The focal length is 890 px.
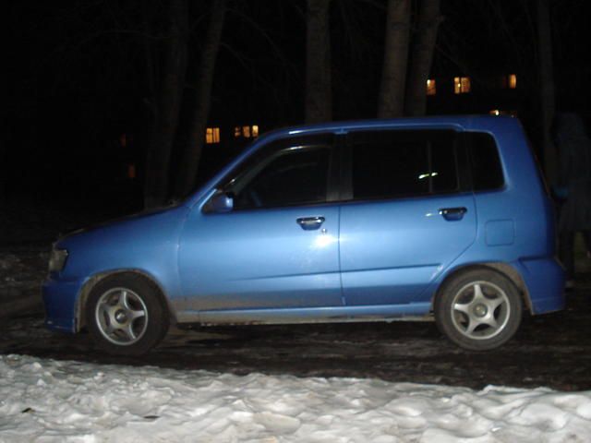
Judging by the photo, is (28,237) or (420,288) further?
(28,237)

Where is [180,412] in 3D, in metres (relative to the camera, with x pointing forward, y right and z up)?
(5.35, -0.69, -1.14)

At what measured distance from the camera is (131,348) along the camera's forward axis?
24.8 feet

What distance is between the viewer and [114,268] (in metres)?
7.51

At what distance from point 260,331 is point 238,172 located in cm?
180

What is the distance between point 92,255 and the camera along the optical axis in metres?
7.58

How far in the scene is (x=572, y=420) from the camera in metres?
4.89

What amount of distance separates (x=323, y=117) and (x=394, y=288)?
7.76 m

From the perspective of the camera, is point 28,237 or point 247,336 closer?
point 247,336

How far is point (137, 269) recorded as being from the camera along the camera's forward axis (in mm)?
7461

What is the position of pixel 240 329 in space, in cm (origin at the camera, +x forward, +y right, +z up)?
(865, -53, -105)

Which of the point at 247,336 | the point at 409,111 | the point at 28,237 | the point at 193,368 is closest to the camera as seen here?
the point at 193,368

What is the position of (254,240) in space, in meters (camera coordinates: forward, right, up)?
(7.28, -0.33, -0.15)

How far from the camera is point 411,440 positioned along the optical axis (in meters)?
4.75

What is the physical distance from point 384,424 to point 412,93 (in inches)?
445

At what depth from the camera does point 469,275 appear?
720 centimetres

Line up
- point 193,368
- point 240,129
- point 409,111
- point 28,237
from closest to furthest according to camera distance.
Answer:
point 193,368
point 409,111
point 28,237
point 240,129

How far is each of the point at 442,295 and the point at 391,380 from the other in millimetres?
1149

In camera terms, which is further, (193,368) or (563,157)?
(563,157)

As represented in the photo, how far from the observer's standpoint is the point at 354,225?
7.18 metres

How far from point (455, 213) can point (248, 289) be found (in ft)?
5.86

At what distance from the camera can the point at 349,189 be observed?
7312 mm

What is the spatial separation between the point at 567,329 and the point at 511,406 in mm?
2980
